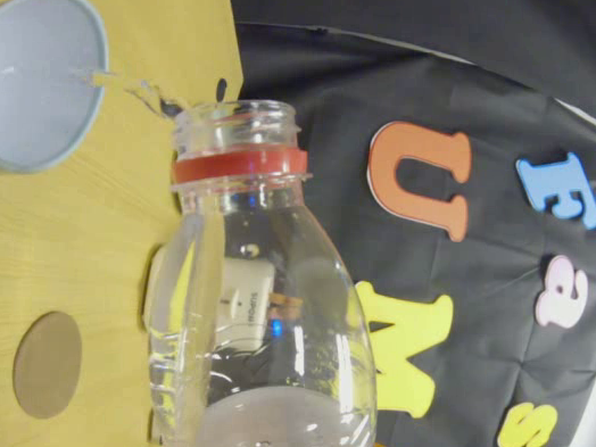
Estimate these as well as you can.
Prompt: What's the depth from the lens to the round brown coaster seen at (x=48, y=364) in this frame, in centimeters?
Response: Maybe 26.7 centimeters.

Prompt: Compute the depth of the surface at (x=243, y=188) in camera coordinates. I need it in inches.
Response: About 3.4 inches from the camera.

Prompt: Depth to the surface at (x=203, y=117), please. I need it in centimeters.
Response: Looks like 8.5 centimeters.

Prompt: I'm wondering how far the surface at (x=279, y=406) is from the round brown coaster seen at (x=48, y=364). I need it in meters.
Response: 0.314 meters

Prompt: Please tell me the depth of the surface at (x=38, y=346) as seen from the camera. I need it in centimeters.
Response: Close to 25.4 centimeters.

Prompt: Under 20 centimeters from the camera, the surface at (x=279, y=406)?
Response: yep

